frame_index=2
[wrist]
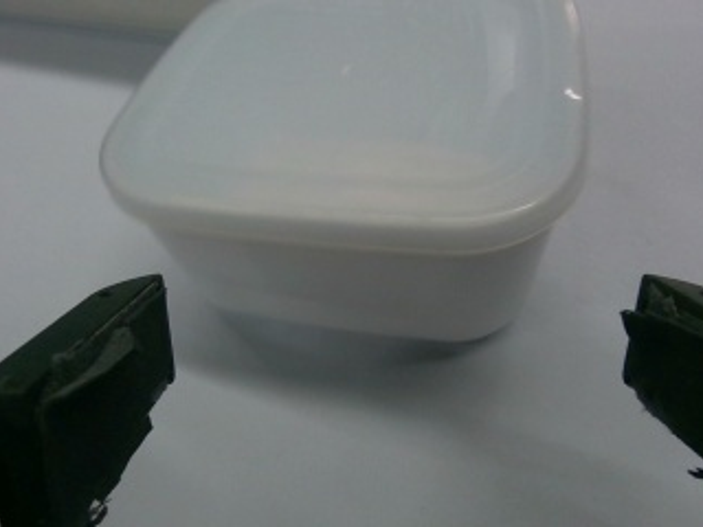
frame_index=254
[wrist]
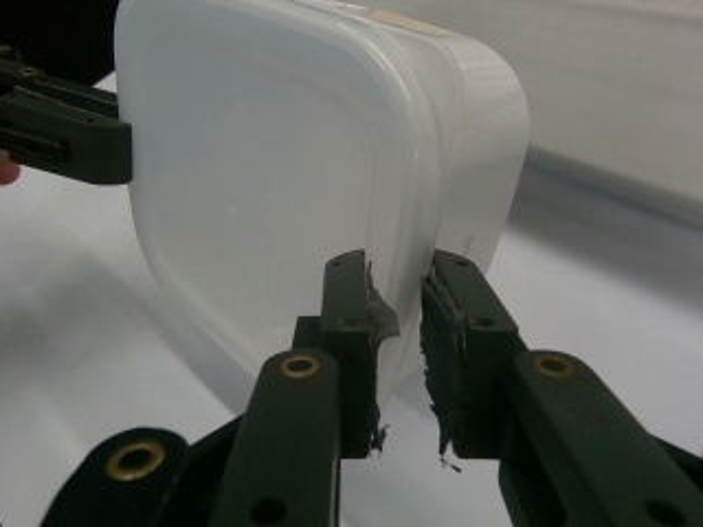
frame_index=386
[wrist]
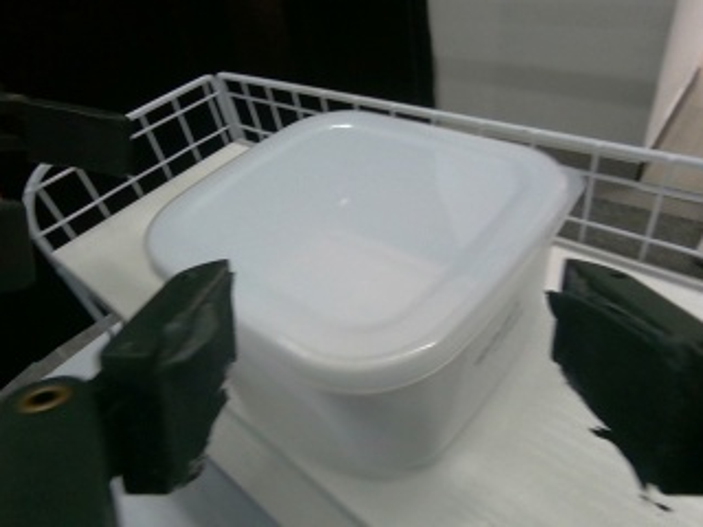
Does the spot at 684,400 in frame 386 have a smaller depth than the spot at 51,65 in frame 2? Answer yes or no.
yes
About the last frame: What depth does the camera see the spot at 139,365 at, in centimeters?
6.5
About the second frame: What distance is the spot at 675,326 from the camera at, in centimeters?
19.3
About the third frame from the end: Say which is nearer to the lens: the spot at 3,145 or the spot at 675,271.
spot at 675,271
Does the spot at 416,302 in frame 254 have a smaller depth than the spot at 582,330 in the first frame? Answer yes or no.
yes
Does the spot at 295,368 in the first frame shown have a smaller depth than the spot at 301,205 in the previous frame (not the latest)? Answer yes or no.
no
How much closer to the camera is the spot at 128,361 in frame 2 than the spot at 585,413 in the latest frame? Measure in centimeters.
8.6
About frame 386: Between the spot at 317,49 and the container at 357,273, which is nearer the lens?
container at 357,273
